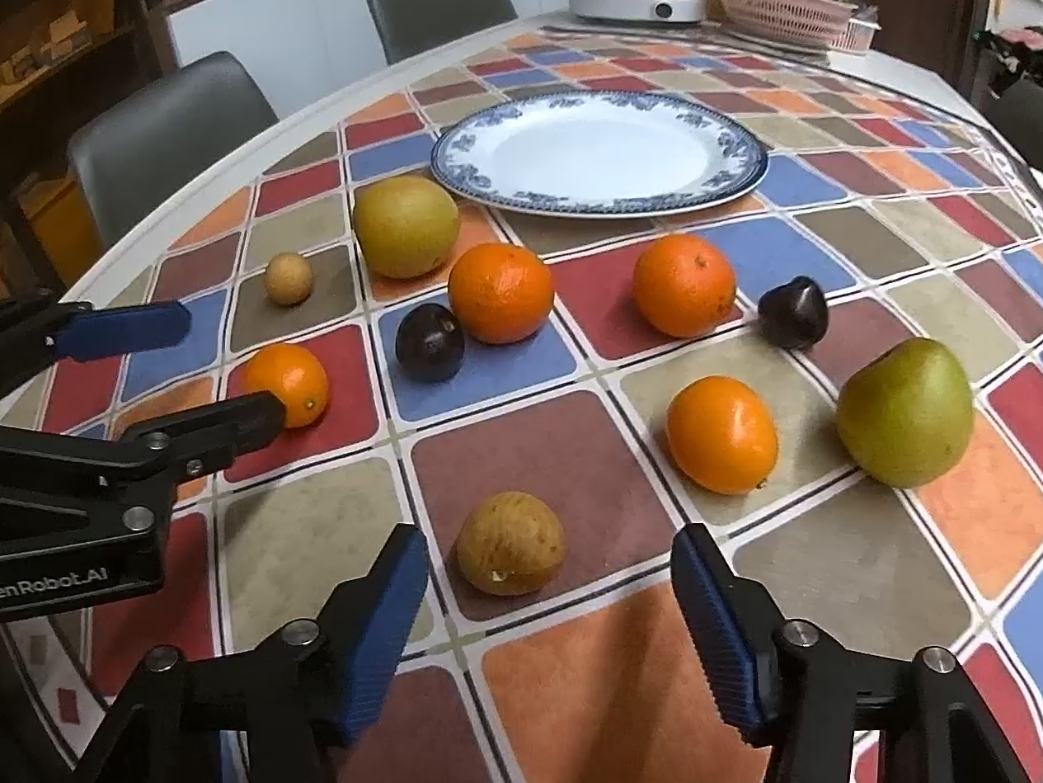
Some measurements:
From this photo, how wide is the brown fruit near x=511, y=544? ~2.7 cm.
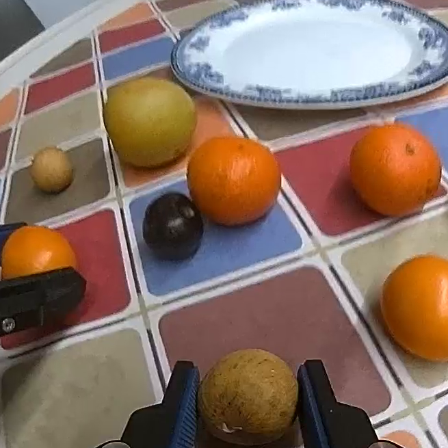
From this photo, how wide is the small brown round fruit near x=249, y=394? ~2.7 cm.
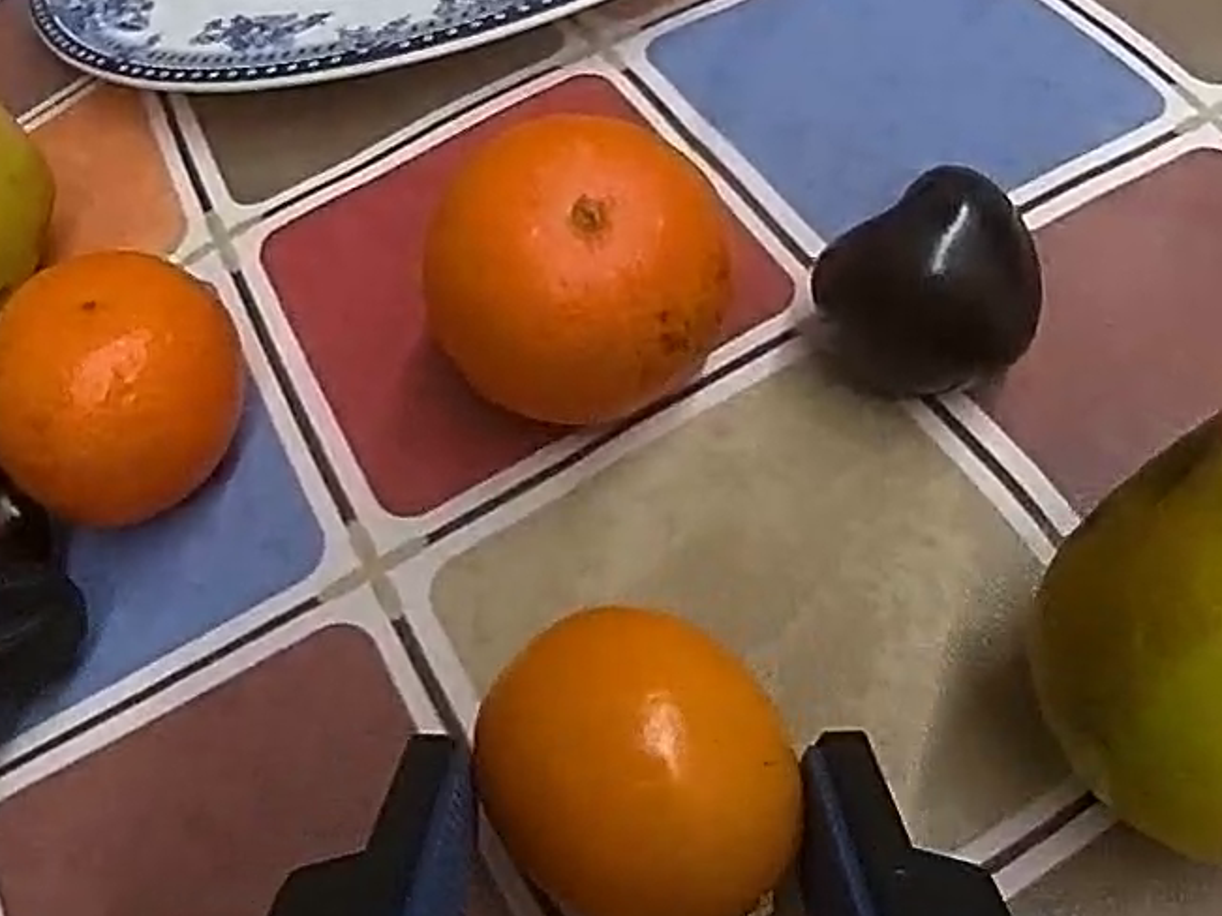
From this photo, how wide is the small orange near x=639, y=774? ~3.6 cm.
